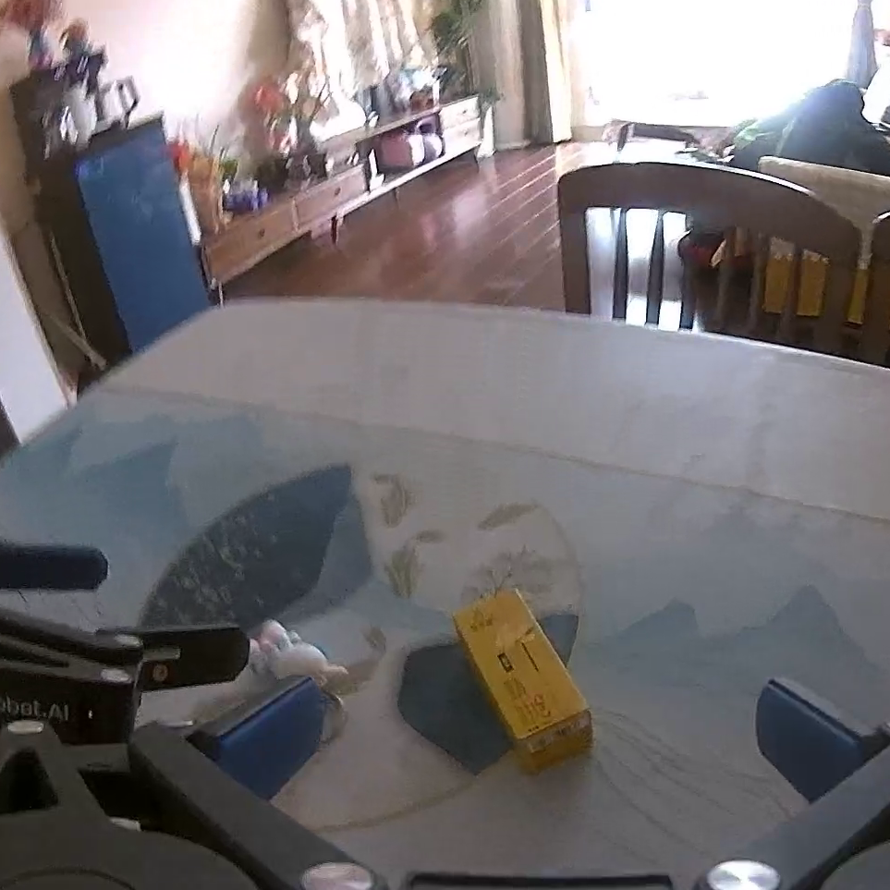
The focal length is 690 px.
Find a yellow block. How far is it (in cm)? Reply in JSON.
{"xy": [526, 691], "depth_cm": 25.2}
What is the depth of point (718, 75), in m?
3.614
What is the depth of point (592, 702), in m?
0.281
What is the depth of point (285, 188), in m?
2.636
